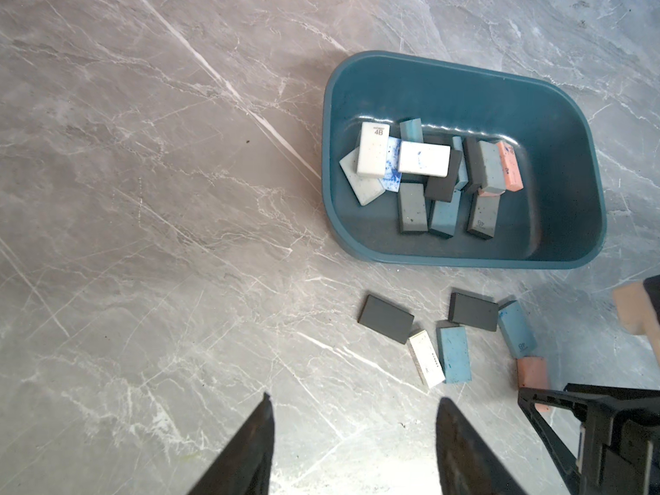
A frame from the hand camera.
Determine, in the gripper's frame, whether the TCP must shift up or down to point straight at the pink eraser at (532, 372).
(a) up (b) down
(b)
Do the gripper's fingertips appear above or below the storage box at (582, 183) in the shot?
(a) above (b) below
(b)
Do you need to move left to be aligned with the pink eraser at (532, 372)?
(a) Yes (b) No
(b)
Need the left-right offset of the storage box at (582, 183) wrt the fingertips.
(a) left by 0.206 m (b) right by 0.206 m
(b)
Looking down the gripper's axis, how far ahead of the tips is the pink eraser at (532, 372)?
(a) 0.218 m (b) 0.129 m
(b)
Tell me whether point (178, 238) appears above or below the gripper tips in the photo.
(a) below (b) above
(b)
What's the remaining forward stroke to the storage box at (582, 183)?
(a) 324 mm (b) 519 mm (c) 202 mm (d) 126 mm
(c)
